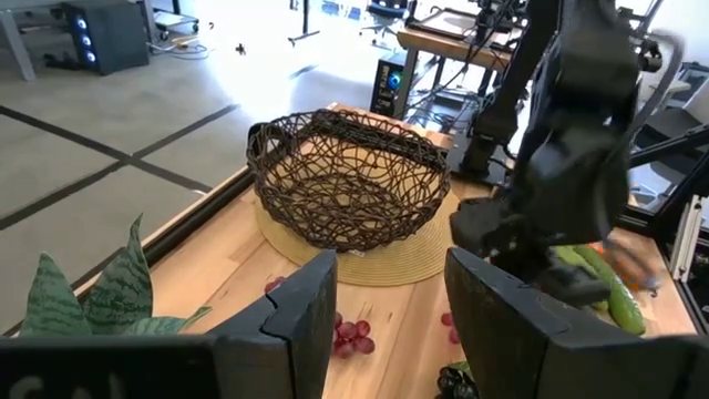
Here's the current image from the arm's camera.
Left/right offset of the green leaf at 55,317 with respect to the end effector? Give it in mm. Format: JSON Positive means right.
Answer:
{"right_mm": -177}
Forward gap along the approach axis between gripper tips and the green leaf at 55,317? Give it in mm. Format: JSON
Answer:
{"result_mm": 65}
